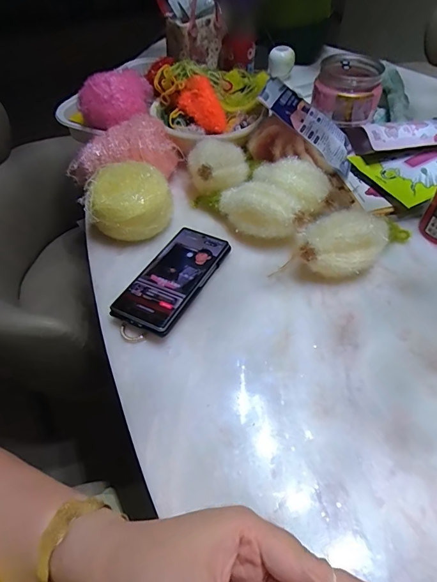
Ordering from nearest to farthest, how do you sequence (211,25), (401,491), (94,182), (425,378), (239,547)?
(239,547) → (401,491) → (425,378) → (94,182) → (211,25)

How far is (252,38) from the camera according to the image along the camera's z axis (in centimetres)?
67.3

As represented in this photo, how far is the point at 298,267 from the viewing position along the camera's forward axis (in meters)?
0.457

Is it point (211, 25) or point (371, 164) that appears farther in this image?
point (211, 25)

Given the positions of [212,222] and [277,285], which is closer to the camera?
[277,285]

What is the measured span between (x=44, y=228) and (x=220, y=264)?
0.646 meters

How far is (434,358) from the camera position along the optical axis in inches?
15.68

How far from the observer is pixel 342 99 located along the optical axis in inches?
23.48

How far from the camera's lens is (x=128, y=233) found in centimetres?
50.6

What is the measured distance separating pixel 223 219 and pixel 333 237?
0.546 ft

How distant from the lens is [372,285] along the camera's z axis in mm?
463

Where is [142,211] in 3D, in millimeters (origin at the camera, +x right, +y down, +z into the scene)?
(-98, -103, 487)

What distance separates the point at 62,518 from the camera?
0.233 meters

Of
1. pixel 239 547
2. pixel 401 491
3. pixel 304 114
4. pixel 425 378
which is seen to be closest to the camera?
pixel 239 547

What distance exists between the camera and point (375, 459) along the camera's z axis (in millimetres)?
341

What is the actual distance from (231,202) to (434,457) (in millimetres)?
368

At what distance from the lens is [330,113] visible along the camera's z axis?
2.003ft

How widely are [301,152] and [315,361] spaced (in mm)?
317

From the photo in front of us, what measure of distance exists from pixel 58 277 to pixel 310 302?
0.680 meters

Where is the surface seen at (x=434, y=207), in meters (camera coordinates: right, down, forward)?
(0.282, -0.109, 0.490)

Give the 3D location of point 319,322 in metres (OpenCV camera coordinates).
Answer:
(0.117, 0.036, 0.434)

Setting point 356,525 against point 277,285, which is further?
point 277,285

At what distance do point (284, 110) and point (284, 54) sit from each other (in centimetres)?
38.5
